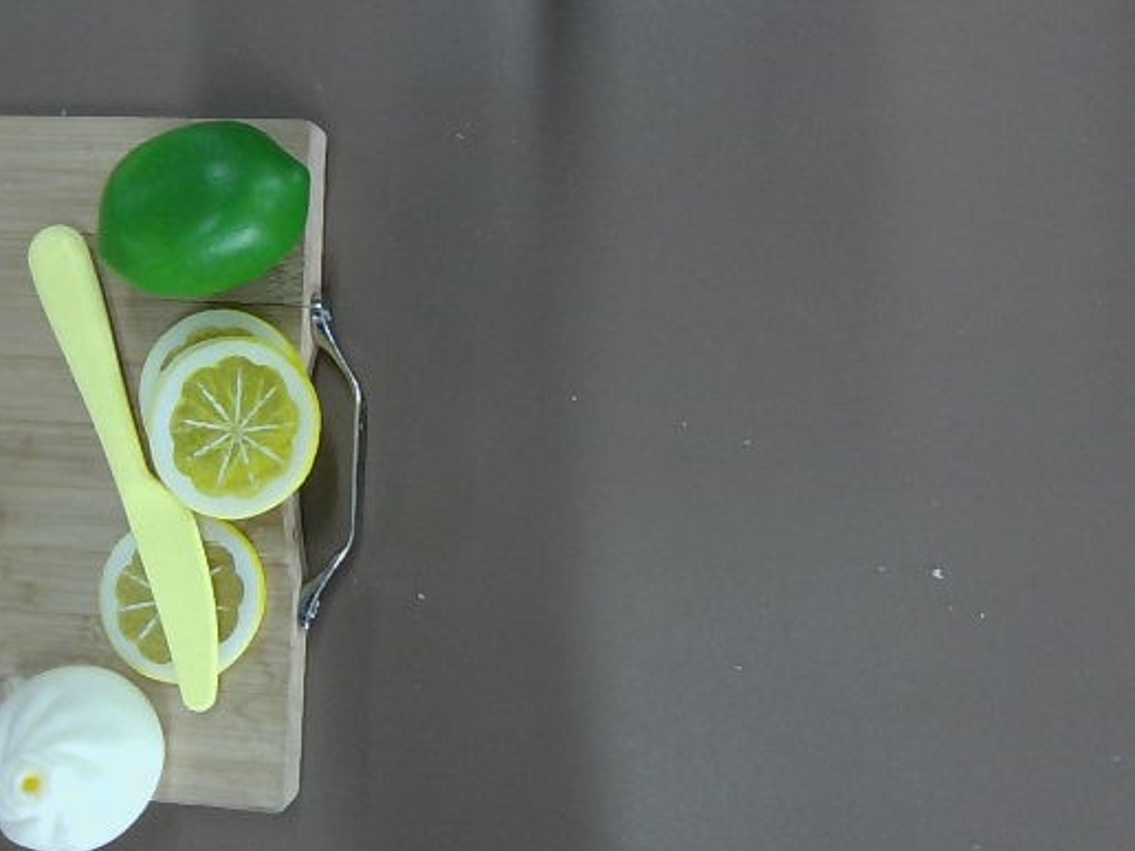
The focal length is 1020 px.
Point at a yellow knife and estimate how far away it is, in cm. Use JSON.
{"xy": [58, 258], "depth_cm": 35.2}
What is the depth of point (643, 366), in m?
0.356
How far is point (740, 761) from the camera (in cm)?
34.9
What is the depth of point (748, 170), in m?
0.354
